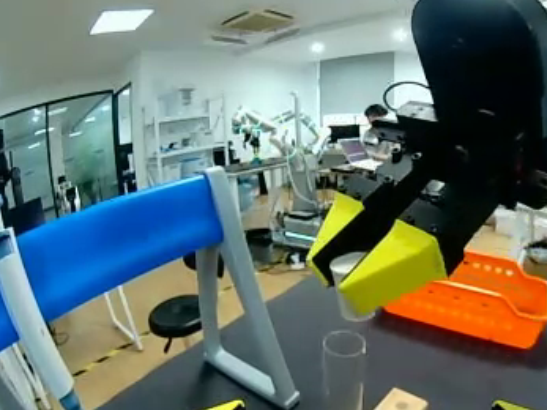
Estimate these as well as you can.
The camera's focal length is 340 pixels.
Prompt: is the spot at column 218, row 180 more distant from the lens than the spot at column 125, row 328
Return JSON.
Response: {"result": false}

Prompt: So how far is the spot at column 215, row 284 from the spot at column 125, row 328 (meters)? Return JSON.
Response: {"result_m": 1.852}

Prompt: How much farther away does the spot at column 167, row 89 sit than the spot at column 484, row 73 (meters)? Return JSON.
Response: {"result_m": 4.481}

